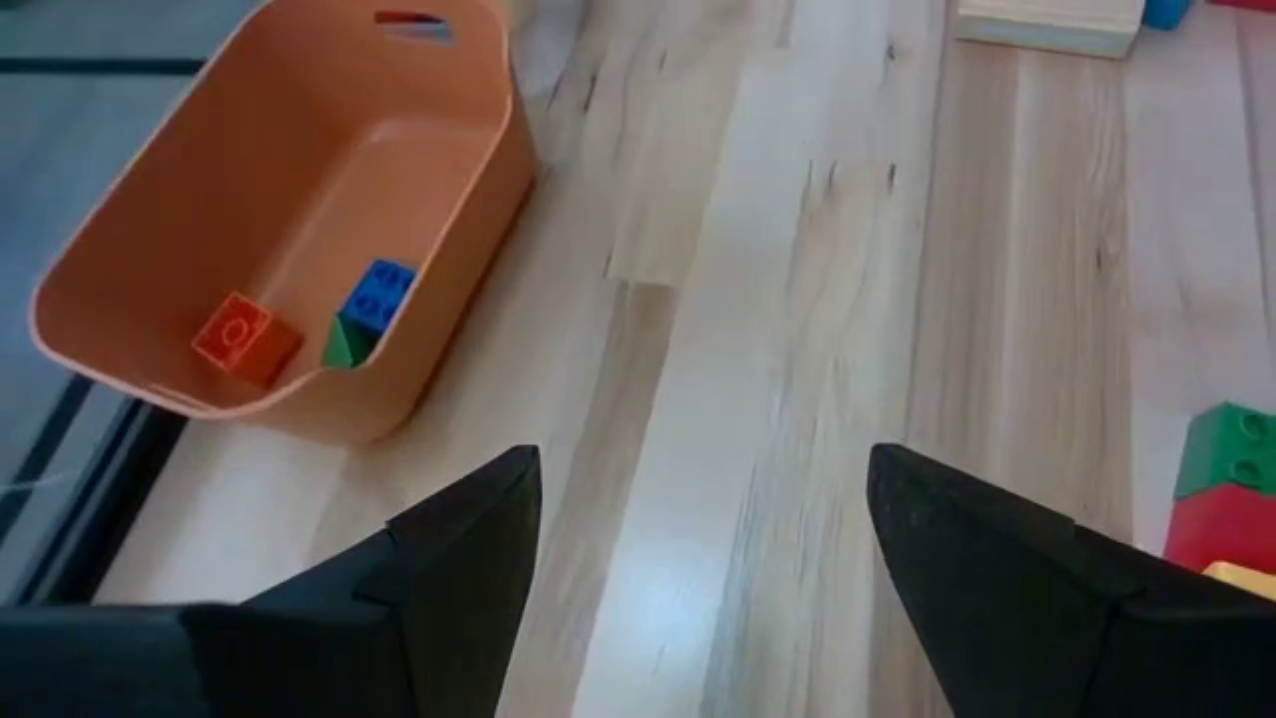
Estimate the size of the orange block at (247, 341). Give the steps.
Real span ≈ 4.0 cm
Edge pixels: (212, 316), (283, 368)
Apparent span = sqrt((283 - 212)^2 + (368 - 316)^2) = 88 px
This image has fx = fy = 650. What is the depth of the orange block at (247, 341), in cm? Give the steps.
Distance from the camera = focal length * real span / apparent span = 650 * 4.0 / 88 = 29.5 cm
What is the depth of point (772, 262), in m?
0.287
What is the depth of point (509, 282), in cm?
31.0
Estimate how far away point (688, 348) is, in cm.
27.8
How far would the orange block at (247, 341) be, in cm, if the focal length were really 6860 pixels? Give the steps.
Distance from the camera = focal length * real span / apparent span = 6860 * 4.0 / 88 = 311.8 cm
